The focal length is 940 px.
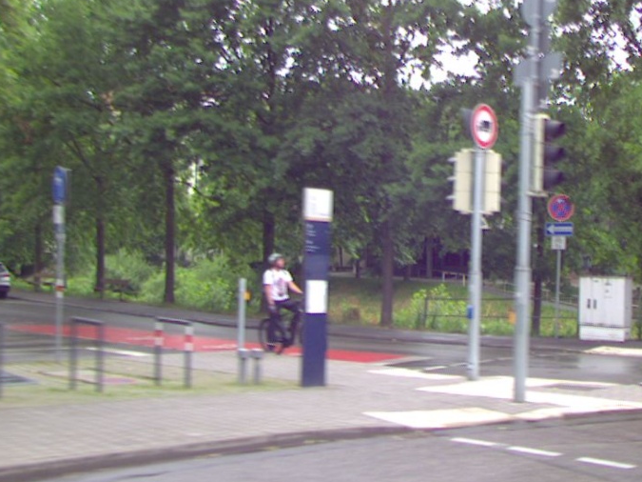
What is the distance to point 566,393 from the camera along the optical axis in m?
11.2

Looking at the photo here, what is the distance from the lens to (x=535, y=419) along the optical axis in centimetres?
984

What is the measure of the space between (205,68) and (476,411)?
1912 cm

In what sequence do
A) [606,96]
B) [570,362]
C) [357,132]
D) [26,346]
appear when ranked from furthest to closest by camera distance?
[357,132], [606,96], [26,346], [570,362]

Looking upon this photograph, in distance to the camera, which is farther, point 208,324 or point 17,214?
point 17,214

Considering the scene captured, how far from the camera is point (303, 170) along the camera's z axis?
1070 inches

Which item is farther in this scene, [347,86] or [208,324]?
[347,86]

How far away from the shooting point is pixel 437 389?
1177 cm

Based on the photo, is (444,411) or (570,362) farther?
(570,362)

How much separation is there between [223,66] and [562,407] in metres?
19.6

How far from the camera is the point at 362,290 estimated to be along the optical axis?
7281 cm

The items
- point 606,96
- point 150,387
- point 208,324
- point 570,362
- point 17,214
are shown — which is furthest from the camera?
point 17,214

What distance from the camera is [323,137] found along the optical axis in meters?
25.7

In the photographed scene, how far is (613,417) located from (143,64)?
22.4m

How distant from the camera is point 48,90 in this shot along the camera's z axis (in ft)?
99.7

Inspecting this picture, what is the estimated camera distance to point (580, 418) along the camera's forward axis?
982 cm

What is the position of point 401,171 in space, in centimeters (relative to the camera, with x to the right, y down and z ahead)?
(223, -181, 2581)

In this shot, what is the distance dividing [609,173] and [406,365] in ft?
24.2

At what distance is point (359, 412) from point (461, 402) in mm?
1491

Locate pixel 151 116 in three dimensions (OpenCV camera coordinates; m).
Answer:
(-4.79, -3.39, 27.32)

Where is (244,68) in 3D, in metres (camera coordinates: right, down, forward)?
(-2.32, -5.11, 29.41)

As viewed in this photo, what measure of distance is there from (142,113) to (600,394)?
2140 centimetres

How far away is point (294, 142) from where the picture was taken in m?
25.5
